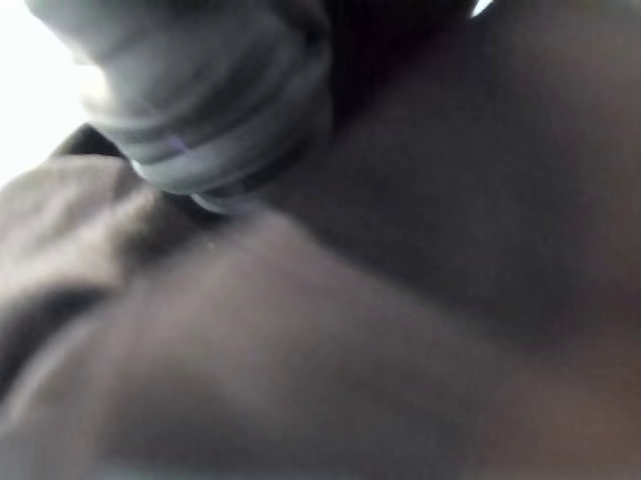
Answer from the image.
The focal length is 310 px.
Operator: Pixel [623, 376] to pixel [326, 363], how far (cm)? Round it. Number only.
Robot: 8
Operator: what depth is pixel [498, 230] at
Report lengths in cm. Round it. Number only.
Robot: 6
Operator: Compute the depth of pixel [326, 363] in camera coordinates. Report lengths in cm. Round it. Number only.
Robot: 7
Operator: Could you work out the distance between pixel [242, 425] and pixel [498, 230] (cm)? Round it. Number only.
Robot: 6
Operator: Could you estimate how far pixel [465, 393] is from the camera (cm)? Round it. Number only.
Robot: 8
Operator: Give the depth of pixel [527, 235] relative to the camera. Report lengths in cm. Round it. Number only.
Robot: 6
